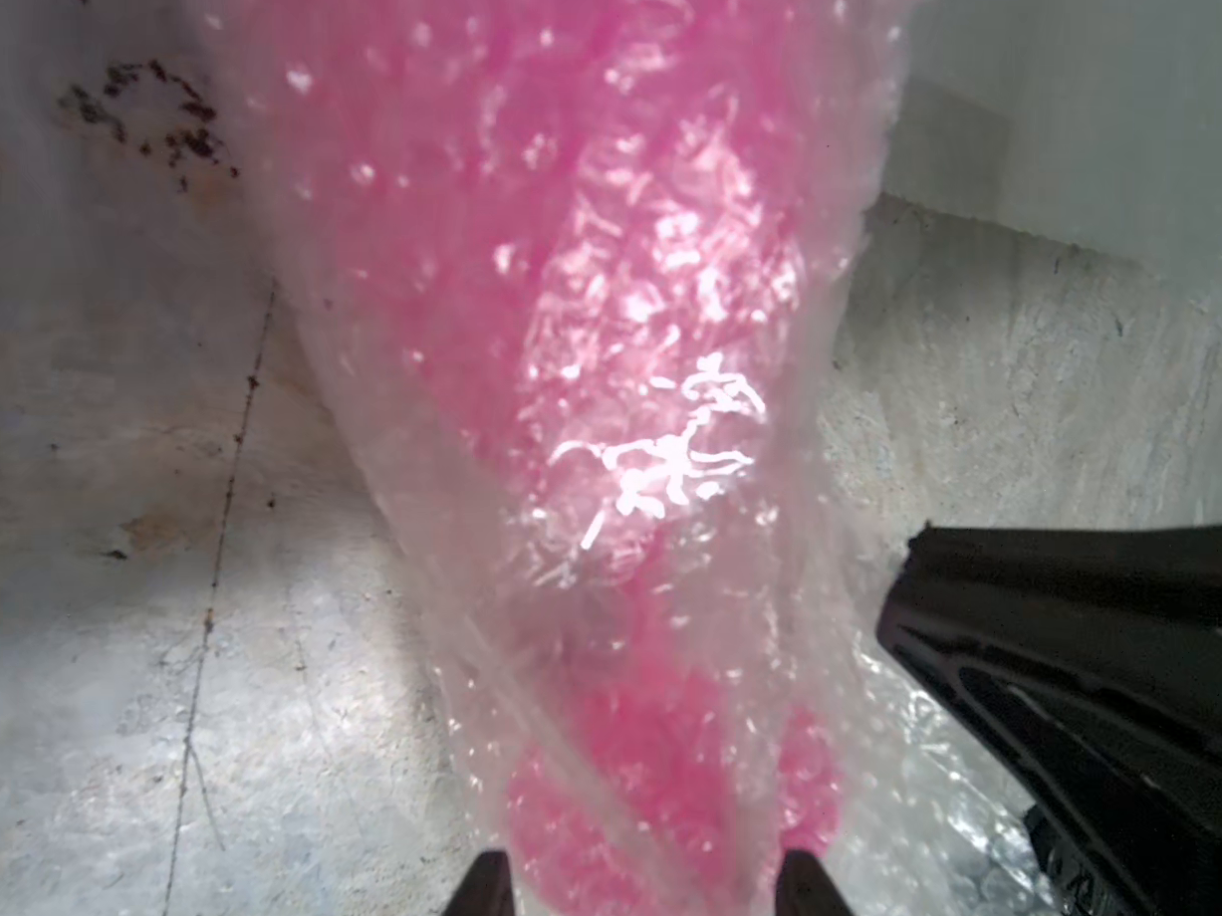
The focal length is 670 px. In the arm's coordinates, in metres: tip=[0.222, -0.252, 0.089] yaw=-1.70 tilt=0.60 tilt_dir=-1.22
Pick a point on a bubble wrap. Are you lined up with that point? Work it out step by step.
Bubble wrap: pixel (612, 32)
Going straight down, the gripper lands at: (475, 656)
Offset right in the picture ≈ -0.009 m (as if seen from straight overhead; perspective puts the point's pixel right of the landing spot)
Offset up in the picture ≈ 0.097 m
Picture right, in the arm's axes = (cos(yaw), sin(yaw)) = (cos(-1.70), sin(-1.70)) = (-0.129, -0.992)
Picture up, in the arm's axes = (-sin(yaw), cos(yaw)) = (0.992, -0.129)
Move = offset right × picture right + offset up × picture up = -0.009 × (-0.129, -0.992) + 0.097 × (0.992, -0.129) = (0.097, -0.004) m
New position = tip + move = (0.222, -0.252) + (0.097, -0.004) = (0.319, -0.256) m
Distance to move = √(0.097² + (-0.004)²) = 0.097 m
Lined up (within 0.02 m)? 0.097 ≥ 0.02, so no
